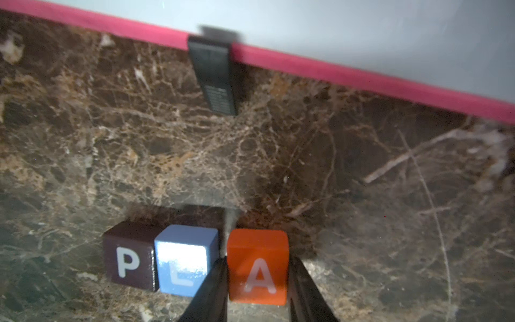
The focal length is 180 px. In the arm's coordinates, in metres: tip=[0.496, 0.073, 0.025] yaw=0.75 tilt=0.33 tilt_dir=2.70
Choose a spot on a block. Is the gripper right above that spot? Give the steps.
Block: pixel (257, 264)
Spot straight below the gripper: (256, 268)
Gap right in the picture ~ 0.002 m
Gap up in the picture ~ 0.009 m
Picture right, in the arm's axes = (cos(yaw), sin(yaw)) = (cos(0.75), sin(0.75)) = (0.732, 0.682)
Picture up, in the arm's axes = (-sin(yaw), cos(yaw)) = (-0.682, 0.732)
Move = gap right * picture right + gap up * picture up = 0.002 * (0.732, 0.682) + 0.009 * (-0.682, 0.732) = (-0.005, 0.008) m
Target = tip + move = (0.496, 0.073) + (-0.005, 0.008) = (0.491, 0.081) m
Distance to move = sqrt((-0.005)**2 + 0.008**2) = 0.009 m
Lined up (within 0.02 m)? 0.009 < 0.02, so yes
